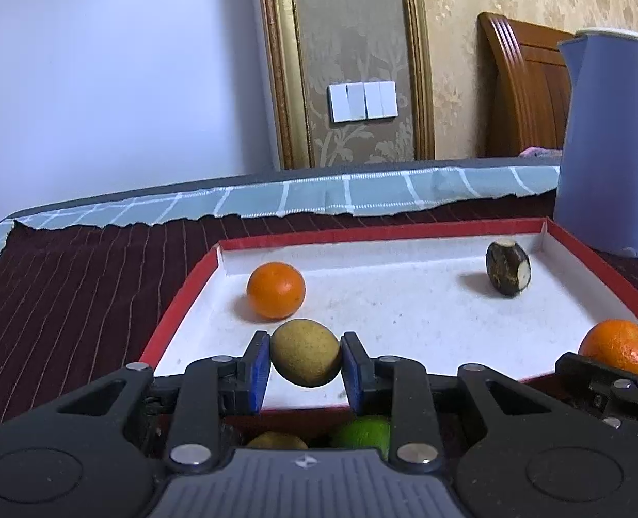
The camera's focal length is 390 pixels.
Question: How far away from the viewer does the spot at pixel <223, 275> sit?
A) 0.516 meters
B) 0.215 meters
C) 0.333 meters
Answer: C

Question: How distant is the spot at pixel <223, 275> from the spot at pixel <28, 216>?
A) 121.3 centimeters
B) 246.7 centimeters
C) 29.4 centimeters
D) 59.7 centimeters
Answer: D

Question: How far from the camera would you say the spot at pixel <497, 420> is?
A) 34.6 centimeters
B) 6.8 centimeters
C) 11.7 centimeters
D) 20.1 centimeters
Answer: B

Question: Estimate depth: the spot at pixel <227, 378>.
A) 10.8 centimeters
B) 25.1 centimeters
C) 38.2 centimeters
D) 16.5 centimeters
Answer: A

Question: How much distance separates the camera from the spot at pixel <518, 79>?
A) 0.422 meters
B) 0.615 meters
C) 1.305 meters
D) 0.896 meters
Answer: D

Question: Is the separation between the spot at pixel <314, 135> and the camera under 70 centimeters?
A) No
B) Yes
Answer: A

